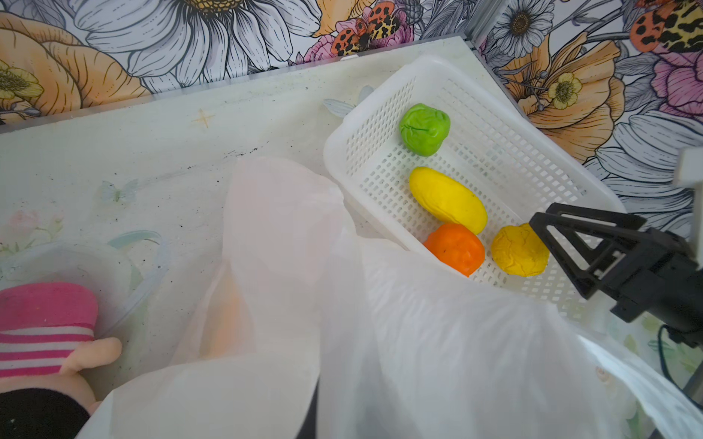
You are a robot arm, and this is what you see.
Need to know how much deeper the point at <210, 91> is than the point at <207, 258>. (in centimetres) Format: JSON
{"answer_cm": 7.8}

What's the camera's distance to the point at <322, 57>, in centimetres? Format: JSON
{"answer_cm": 48.1}

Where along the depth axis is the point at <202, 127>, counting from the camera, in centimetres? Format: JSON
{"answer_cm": 37.1}

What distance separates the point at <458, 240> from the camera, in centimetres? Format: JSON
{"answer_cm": 32.2}

